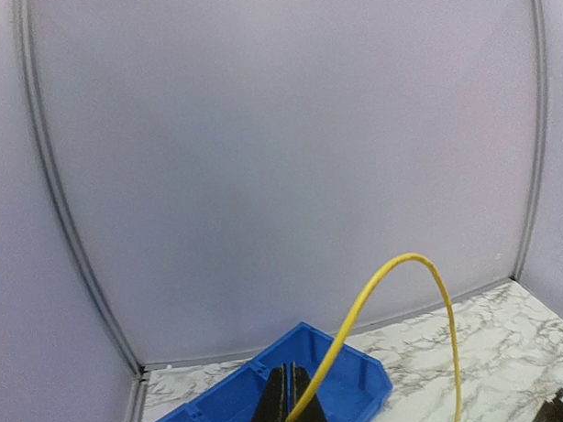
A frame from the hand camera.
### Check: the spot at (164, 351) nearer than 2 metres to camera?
yes

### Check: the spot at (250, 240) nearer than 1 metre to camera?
yes

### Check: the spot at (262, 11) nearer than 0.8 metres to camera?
yes

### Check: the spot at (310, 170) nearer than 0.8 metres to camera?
yes

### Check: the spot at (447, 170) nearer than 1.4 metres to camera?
yes

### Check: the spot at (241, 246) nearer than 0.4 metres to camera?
no

